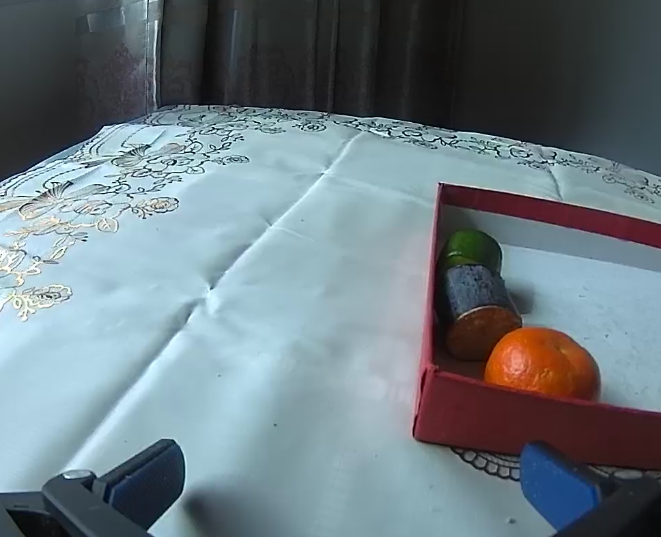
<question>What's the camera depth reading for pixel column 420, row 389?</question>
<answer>16.8 cm.</answer>
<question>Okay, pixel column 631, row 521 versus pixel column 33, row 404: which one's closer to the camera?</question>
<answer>Pixel column 631, row 521.</answer>
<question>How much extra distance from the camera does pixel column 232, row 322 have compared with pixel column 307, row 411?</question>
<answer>4.6 cm.</answer>
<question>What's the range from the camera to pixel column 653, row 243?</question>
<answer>29.7 cm.</answer>
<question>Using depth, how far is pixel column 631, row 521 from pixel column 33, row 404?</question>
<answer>20.4 cm.</answer>
